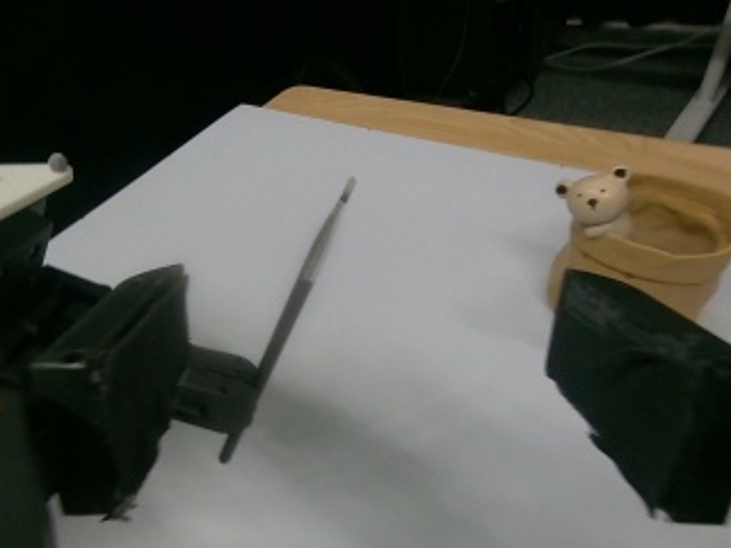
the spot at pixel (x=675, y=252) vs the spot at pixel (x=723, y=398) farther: spot at pixel (x=675, y=252)
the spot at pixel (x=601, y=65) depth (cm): 179.8
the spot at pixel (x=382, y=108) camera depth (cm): 60.2
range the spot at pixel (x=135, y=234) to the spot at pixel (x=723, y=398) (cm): 47.9
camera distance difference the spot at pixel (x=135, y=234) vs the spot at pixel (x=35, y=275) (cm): 26.5
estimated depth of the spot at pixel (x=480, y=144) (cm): 51.7
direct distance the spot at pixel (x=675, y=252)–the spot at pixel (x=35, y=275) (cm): 34.1
